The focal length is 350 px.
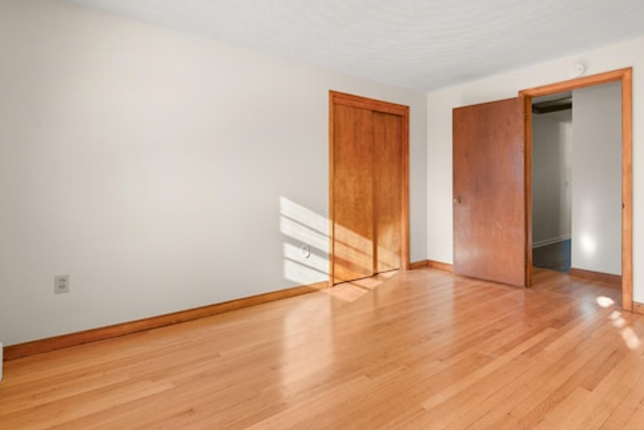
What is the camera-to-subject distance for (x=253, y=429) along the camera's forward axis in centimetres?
159

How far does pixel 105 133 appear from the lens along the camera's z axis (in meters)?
2.35

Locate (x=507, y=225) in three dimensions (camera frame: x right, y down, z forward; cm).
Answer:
(200, 10, 398)

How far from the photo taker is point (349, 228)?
4.03 metres

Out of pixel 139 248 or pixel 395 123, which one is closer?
pixel 139 248

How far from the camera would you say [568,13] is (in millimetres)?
2571

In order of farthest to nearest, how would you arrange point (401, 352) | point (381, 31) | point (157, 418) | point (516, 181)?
point (516, 181), point (381, 31), point (401, 352), point (157, 418)

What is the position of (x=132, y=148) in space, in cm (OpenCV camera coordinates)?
(-139, -49, 246)

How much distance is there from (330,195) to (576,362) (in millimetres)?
2349

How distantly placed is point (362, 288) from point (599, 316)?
198 cm

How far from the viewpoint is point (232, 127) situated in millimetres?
2984

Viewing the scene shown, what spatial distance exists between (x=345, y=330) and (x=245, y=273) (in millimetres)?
1029

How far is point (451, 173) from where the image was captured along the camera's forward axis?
4.55 meters

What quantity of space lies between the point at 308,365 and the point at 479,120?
3.38 m

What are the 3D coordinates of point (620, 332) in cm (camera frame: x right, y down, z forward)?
(216, 84, 277)

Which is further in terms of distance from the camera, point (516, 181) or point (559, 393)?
point (516, 181)

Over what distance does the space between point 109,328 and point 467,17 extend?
342cm

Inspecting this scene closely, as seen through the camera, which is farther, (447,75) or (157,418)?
(447,75)

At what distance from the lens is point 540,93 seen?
376 centimetres

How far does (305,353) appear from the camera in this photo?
7.64 ft

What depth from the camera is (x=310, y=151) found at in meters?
3.60

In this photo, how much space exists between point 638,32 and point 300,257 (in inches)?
136

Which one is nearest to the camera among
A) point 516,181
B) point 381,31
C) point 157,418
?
point 157,418
